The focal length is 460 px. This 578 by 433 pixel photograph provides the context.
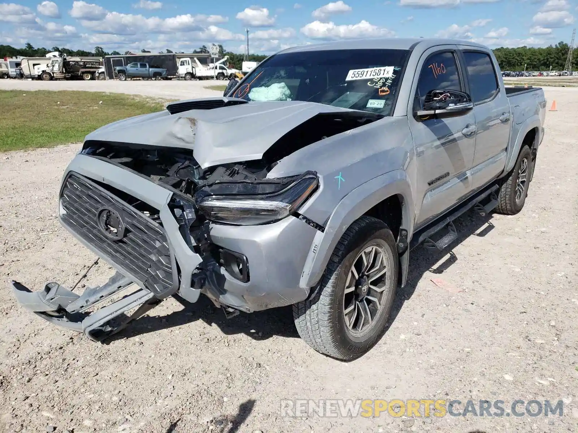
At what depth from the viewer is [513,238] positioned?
5.07 metres

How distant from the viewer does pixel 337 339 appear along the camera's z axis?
272cm

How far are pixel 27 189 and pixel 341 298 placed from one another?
18.5 ft

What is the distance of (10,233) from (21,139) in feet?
23.4

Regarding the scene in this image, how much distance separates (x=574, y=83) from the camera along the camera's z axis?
45781 millimetres

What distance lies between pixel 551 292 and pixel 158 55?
45267 mm

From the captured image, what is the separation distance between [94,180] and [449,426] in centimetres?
262

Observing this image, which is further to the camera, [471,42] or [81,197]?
[471,42]

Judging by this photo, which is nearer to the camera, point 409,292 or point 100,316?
point 100,316

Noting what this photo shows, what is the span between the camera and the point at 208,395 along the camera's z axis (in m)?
2.66

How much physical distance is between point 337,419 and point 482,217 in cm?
406

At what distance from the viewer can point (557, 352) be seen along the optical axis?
3.07 m

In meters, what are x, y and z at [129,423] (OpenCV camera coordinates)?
(-0.86, 1.11, 2.46)

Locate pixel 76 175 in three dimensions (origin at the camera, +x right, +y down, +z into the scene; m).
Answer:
(-1.42, -0.27, 3.06)

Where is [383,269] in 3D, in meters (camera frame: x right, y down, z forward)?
(0.64, 0.36, 3.08)

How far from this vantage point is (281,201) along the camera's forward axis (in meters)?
2.25

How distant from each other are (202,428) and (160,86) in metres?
30.5

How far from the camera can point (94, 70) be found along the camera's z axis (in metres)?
41.8

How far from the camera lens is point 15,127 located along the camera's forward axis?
12.9 m

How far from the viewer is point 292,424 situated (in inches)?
97.4

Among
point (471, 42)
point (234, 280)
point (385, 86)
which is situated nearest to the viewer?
point (234, 280)

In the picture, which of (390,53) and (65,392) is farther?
(390,53)

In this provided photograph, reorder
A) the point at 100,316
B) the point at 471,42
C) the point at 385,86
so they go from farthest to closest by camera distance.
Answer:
the point at 471,42
the point at 385,86
the point at 100,316
